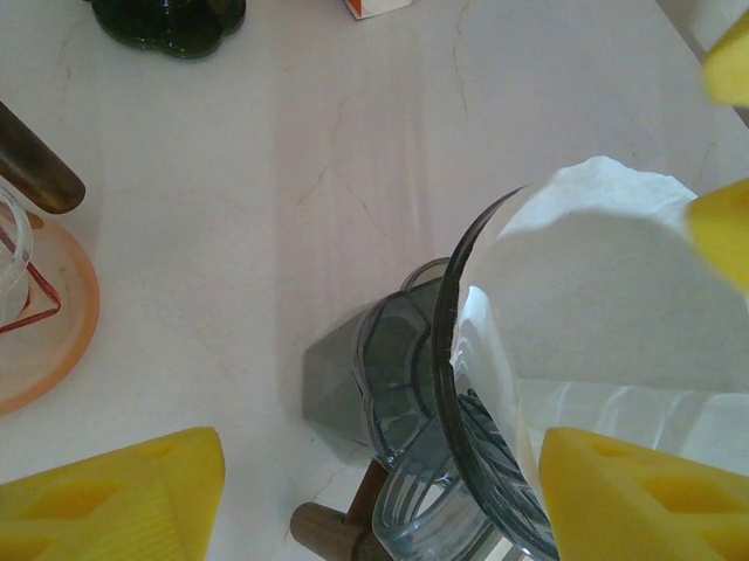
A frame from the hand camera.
Query: Distance of the grey cup at (375, 386) from the lens? Answer in m.
Result: 0.174
Query: Need to align with the dripper at (452, 339): what's my horizontal and vertical correction? Answer in m.
Result: right: 0.016 / up: 0.015
Query: Sideways distance, fingertips to the grey cup at (375, 386)? Answer in m.
Result: left: 0.002
Query: What's the depth to the dripper at (452, 339)? Answer in m.
Result: 0.104
